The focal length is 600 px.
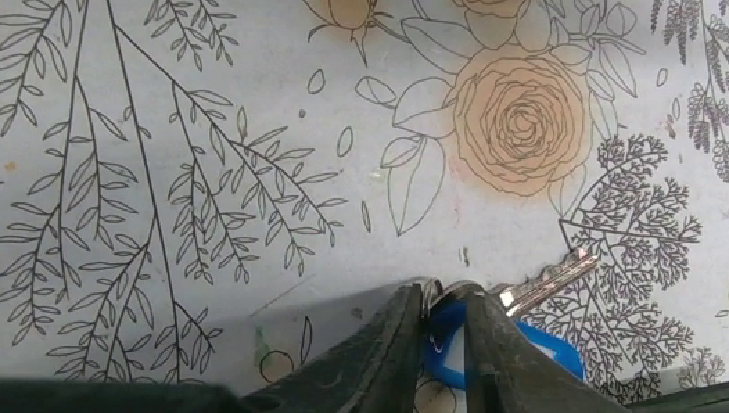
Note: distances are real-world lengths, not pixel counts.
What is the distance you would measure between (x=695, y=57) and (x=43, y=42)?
6.57 inches

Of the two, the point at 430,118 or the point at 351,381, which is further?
the point at 430,118

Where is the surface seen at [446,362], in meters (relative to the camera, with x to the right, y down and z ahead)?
(0.022, 0.040, 0.151)

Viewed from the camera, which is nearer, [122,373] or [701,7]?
[122,373]

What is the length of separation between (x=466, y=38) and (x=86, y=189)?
0.096 metres

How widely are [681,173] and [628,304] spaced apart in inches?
1.65

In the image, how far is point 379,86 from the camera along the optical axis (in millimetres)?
150

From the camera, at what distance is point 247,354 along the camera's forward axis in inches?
5.75

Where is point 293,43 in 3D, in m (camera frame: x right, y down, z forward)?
(-0.016, -0.038, 0.146)

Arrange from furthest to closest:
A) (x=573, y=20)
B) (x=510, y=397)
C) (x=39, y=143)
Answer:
1. (x=573, y=20)
2. (x=39, y=143)
3. (x=510, y=397)

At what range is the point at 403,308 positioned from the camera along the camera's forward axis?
131mm

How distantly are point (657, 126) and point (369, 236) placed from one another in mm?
90

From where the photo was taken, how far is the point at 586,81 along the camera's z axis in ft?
0.523

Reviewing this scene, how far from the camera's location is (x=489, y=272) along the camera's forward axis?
15.6cm

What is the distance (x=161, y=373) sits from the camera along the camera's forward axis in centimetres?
14.3

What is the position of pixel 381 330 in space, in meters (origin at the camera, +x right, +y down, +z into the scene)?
(0.004, 0.023, 0.112)

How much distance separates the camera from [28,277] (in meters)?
0.138

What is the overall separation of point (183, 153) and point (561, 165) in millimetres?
96

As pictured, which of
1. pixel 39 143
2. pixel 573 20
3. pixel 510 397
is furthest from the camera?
pixel 573 20

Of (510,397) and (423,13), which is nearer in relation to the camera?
(510,397)

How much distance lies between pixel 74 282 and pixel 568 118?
0.418 ft

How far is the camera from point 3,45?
0.136 meters

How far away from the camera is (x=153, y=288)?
14.2 cm
